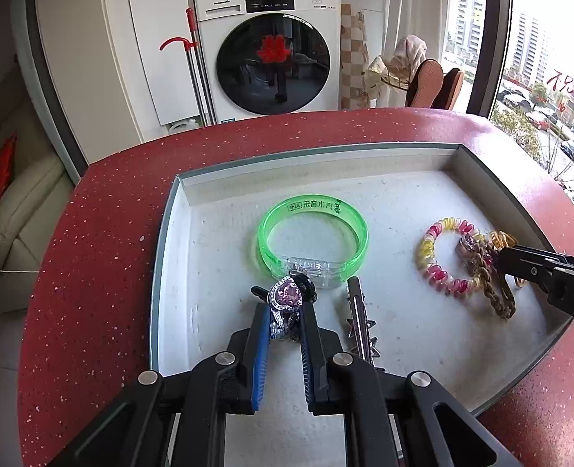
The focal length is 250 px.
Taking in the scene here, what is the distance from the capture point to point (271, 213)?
0.181 m

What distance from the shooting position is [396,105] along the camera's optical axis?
3.457 feet

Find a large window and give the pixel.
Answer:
(545,71)

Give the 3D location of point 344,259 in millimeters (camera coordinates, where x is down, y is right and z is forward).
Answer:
(17, 39, 167)

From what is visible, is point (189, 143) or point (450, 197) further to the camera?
point (189, 143)

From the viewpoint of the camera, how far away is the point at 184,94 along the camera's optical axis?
937 mm

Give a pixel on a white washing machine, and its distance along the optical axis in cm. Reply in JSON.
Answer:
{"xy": [271, 51], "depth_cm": 86.0}

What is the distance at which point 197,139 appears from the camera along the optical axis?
308mm

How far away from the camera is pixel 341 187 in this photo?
21.6 centimetres

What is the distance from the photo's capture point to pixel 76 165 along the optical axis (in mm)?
713

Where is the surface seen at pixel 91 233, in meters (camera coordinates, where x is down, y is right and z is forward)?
(-0.003, -0.206, 0.208)

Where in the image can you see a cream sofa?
(9, 244)

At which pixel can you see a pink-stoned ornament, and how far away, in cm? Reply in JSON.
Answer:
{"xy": [286, 296], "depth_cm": 12.7}

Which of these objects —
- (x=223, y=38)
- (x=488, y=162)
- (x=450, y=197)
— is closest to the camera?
(x=450, y=197)

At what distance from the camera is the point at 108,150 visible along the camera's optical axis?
0.731 meters

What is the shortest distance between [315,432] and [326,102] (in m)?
1.287

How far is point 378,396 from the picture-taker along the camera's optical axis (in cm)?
5.6

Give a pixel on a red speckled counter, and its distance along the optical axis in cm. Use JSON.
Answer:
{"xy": [111, 219], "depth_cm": 21.8}

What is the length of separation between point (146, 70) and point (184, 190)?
3.389ft

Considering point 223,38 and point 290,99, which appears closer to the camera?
point 223,38

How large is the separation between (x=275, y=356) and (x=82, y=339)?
15.3cm

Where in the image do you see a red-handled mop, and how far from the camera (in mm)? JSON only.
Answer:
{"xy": [195, 63], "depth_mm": 688}
